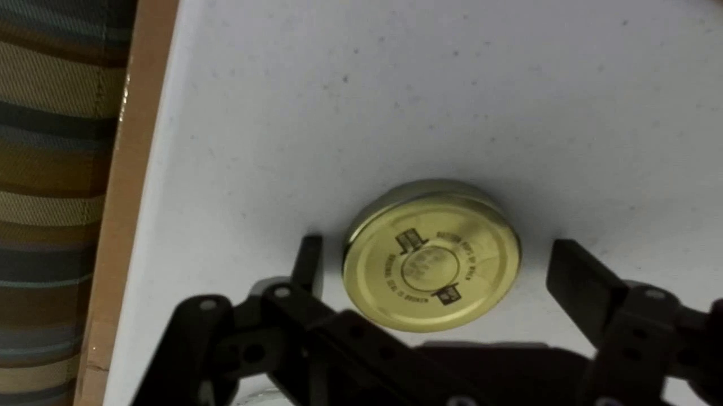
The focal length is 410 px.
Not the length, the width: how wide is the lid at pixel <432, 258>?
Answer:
6.7 centimetres
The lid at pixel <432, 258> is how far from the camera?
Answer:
15.5 centimetres
